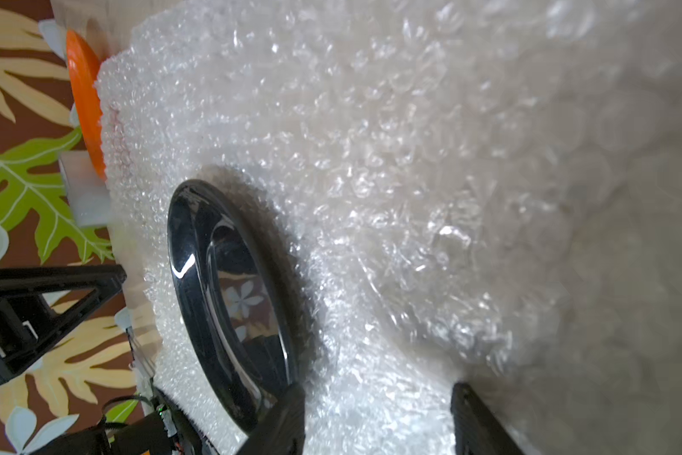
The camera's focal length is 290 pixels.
Q: Is the part of the bubble wrap at [491, 155] lost if only the left half of the frame is kept?
1: no
2: yes
A: 2
Q: If the left and right halves of the photo were swapped, would the part of the bubble wrap at [491, 155] end up in the right half?
1: yes
2: no
A: 2
